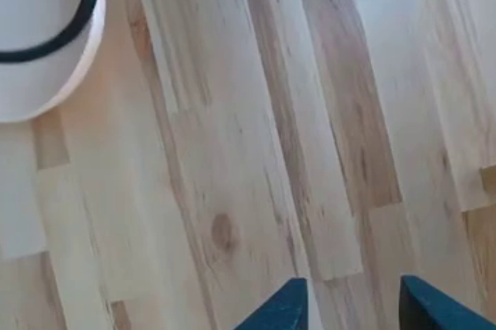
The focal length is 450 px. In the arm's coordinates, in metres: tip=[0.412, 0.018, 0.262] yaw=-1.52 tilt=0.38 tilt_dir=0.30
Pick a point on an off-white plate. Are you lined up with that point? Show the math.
Off-white plate: at (18, 6)
Where the gripper would land: (356, 246)
Gap right in the image ≈ -0.295 m
Gap up in the image ≈ 0.208 m
Image right, in the arm's axes = (cos(yaw), sin(yaw)) = (cos(-1.52), sin(-1.52)) = (0.051, -0.999)
Image up, in the arm's axes = (-sin(yaw), cos(yaw)) = (0.999, 0.051)
Move = gap right × image right + gap up × image up = -0.295 × (0.051, -0.999) + 0.208 × (0.999, 0.051) = (0.193, 0.305) m
Target = tip + move = (0.412, 0.018) + (0.193, 0.305) = (0.605, 0.323) m
Distance to move = √(0.193² + 0.305²) = 0.361 m
Lined up (within 0.02 m)? 0.361 ≥ 0.02, so no
